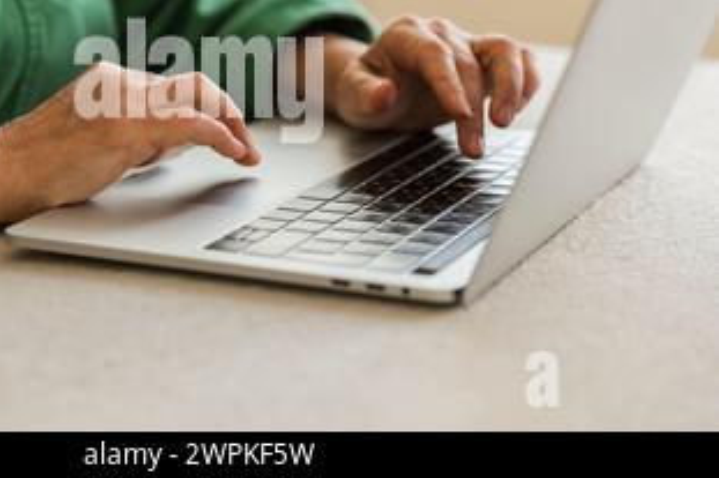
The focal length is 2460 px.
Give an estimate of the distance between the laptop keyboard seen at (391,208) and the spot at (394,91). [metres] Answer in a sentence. The 3D distance between the laptop keyboard seen at (391,208) and the spot at (394,91) comes to 0.22 m.
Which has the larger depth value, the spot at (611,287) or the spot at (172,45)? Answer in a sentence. Of the spot at (611,287) and the spot at (172,45), the one with the larger depth is the spot at (172,45).
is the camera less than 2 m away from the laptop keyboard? Yep.
